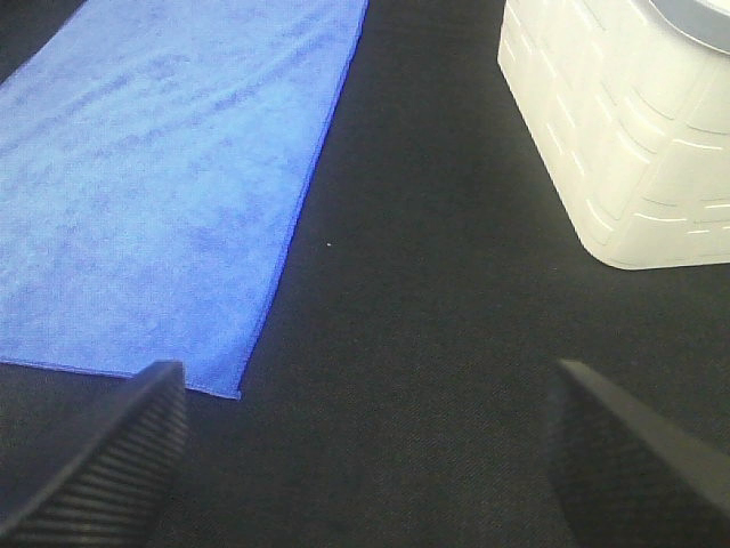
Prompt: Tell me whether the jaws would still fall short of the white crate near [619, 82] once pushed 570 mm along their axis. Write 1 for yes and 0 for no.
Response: 0

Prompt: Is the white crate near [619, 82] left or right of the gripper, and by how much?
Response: right by 6.7 in

